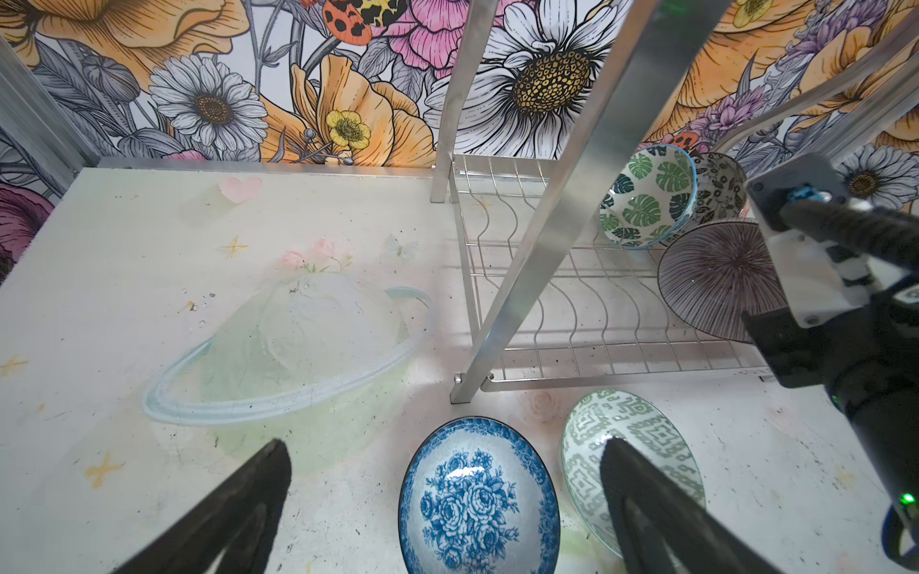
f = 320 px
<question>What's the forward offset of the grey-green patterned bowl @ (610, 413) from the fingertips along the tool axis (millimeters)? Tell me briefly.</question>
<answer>Around 158 millimeters to go.</answer>
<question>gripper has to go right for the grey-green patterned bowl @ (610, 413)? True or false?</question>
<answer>True</answer>
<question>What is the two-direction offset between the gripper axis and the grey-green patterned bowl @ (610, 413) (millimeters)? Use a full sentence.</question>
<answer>It's 160 millimeters right and 161 millimeters down in the gripper's frame.</answer>
